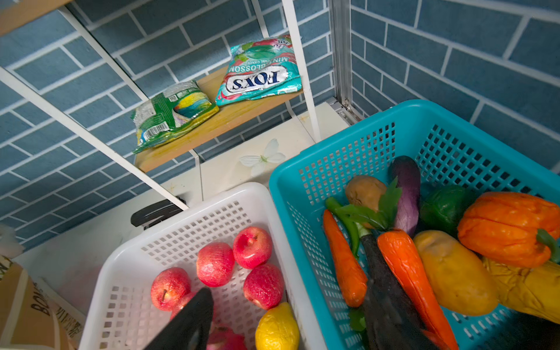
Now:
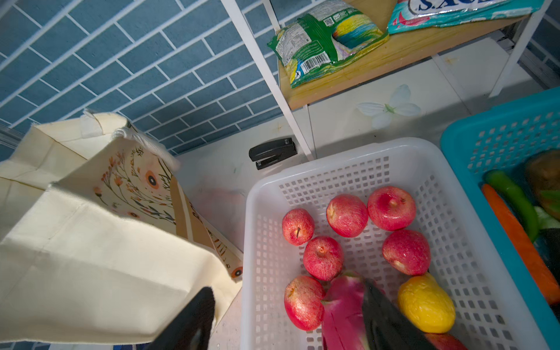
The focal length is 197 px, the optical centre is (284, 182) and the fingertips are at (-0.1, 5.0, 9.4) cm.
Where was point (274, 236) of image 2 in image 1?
[141, 307]
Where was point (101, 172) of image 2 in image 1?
out of view
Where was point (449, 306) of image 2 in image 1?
[288, 332]
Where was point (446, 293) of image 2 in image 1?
[291, 318]
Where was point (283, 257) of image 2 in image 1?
[151, 330]
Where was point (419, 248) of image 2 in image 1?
[266, 280]
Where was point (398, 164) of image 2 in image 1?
[249, 206]
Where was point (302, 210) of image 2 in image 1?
[172, 269]
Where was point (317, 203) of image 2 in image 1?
[193, 258]
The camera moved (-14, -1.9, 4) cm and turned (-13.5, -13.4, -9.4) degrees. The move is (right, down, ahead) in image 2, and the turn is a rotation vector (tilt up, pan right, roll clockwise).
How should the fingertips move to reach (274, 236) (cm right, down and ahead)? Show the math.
In image 1: (141, 307)
Lens distortion: small
Without the rotation = (141, 307) rotated by (13.5, 13.4, 9.4) degrees = (200, 223)
Parallax in x = 200 - 274 = -74 px
Pixels from centre = 200 - 284 = -84 px
Depth = (focal length * move right - pixels from centre * move ahead) / parallax = (197 * (-14) - (-84) * 4) / (-74) = (-2758 - (-336)) / (-74) = -2422 / (-74) = 32.7 cm
Right of the camera ≈ -1.6 cm
Down from the camera ≈ 8.4 cm
Offset = (right, down, depth) - fingertips = (-1.6, 8.4, 32.7) - (-0.1, 5.0, 9.4) = (-1.5, 3.4, 23.3) cm
Between the fingers? no
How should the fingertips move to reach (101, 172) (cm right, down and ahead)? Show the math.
In image 1: out of view, so can't triangulate
Depth by eye ≈ 17.4 cm
Right of the camera = (x - centre x) * depth / focal length = (101 - 284) * 17.4 / 197 = -16.2 cm
Down from the camera = (y - centre y) * depth / focal length = (172 - 182) * 17.4 / 197 = -0.9 cm
Offset = (right, down, depth) - fingertips = (-16.2, -0.9, 17.4) - (-0.1, 5.0, 9.4) = (-16.1, -5.9, 8.0) cm
Between the fingers? no
